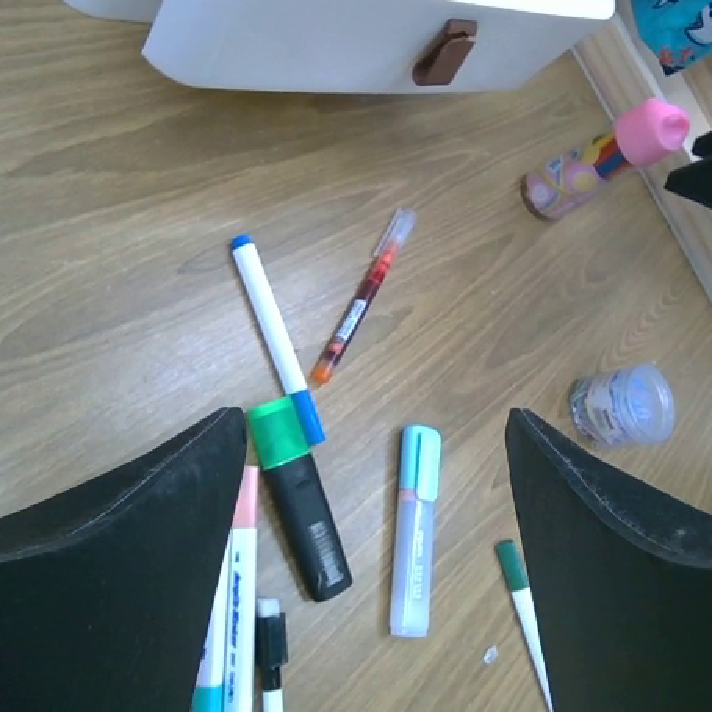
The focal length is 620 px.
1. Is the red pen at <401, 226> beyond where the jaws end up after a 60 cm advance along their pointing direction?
No.
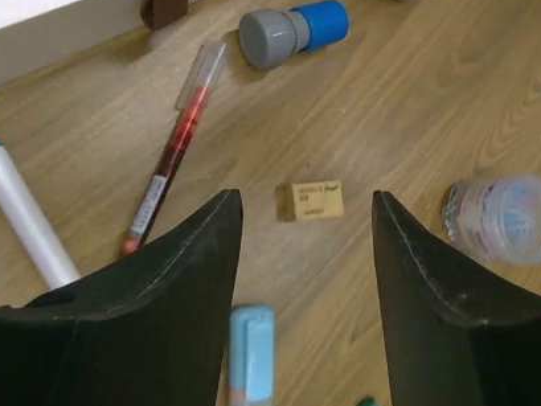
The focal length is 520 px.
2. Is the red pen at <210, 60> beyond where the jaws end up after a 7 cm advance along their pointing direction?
Yes.
